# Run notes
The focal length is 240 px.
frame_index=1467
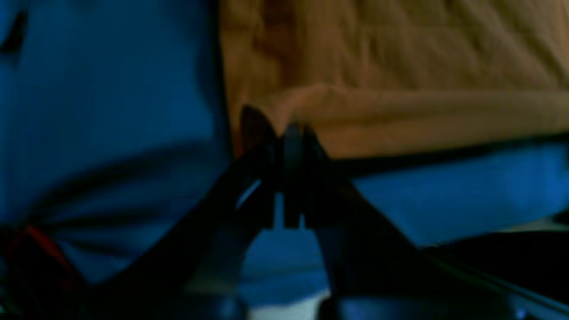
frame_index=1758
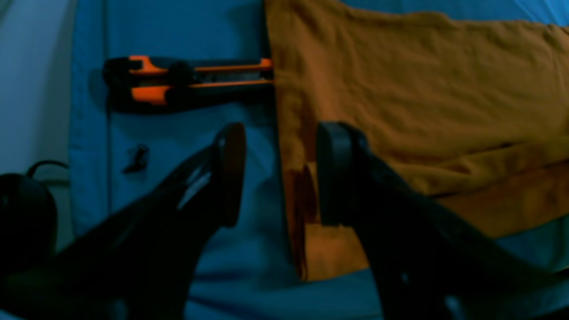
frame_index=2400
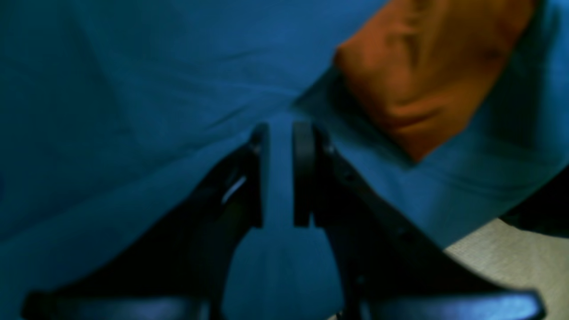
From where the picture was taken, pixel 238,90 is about 0.200 m away.
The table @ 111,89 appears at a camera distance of 0.193 m.
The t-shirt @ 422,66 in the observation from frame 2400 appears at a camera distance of 0.205 m.
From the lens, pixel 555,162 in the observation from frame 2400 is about 0.217 m away.
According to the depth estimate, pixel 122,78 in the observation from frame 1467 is 0.137 m from the camera.
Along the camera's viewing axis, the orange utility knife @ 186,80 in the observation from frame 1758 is 0.195 m out.
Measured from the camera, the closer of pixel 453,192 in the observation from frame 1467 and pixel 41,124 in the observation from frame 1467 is pixel 41,124 in the observation from frame 1467.
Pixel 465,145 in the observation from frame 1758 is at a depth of 0.236 m.
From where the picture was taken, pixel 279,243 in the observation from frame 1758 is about 0.208 m away.
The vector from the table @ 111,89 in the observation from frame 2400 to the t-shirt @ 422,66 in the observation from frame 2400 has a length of 0.258 m.
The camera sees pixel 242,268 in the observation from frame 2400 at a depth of 0.191 m.
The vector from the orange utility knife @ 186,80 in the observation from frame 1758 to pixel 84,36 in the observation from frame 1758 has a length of 0.097 m.
